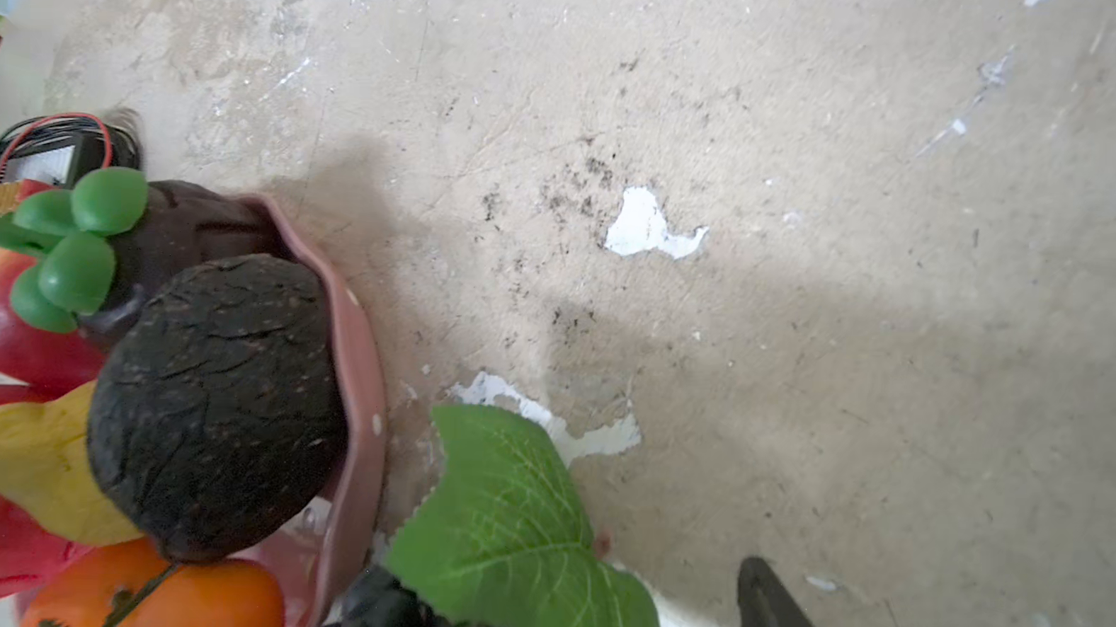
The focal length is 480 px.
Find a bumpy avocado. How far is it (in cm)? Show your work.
Pixel: (216, 429)
Edges: (190, 268), (235, 551)
Size in the image = √((235 - 190)² + (551 - 268)²) = 287 px
Physical size ≈ 7.4 cm
Depth = focal length · physical size / size in the image = 480 · 7.4 / 287 = 12.4 cm
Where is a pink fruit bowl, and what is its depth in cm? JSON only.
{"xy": [343, 526], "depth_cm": 14.4}
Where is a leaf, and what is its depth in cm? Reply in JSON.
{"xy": [494, 556], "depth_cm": 8.8}
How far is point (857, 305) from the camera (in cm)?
12.3
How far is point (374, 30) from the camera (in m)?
0.210
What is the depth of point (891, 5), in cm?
13.2
